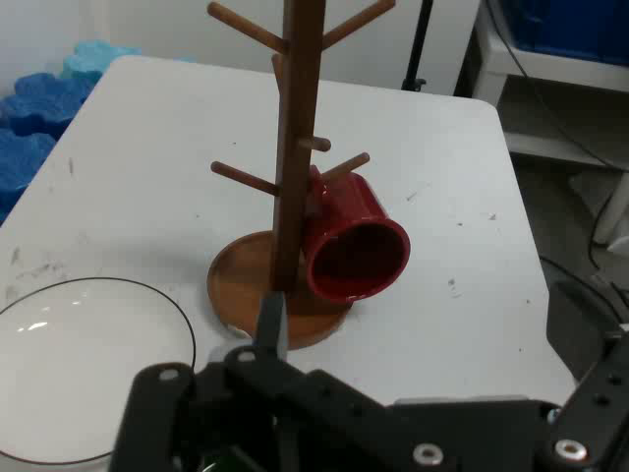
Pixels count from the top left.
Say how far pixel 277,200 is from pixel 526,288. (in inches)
12.3 in or so.

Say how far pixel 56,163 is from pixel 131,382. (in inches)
13.0 in or so.

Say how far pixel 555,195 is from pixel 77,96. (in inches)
49.8 in or so.

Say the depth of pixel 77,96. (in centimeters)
Depth: 105.1 cm.

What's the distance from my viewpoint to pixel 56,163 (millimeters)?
The camera is 711 mm from pixel 56,163.

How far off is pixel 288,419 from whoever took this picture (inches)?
Roughly 4.6 in from the viewpoint.

